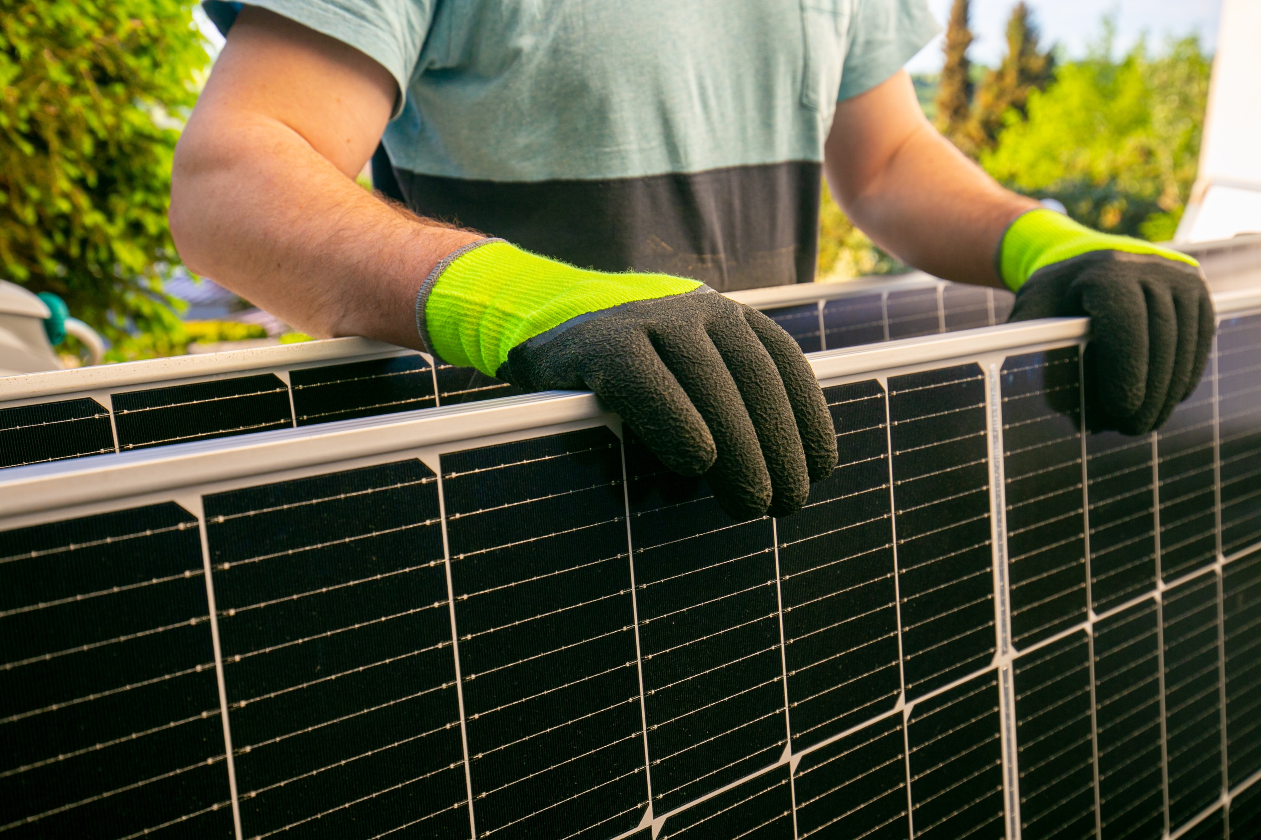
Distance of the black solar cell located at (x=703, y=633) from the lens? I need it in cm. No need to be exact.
The black solar cell located at (x=703, y=633) sits 56 cm from the camera.
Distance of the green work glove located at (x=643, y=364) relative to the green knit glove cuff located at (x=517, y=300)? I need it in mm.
The estimated distance from the green work glove located at (x=643, y=364) to the green knit glove cuff located at (x=517, y=300) is 101 mm.
